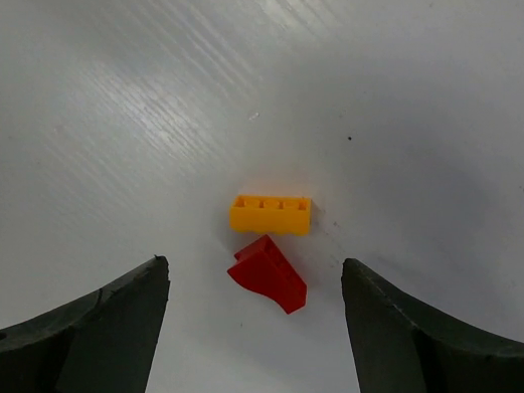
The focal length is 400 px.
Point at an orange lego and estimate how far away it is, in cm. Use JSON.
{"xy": [253, 214], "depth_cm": 15.6}
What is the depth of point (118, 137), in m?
0.164
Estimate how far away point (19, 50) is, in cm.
15.6
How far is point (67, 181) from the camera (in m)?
0.176
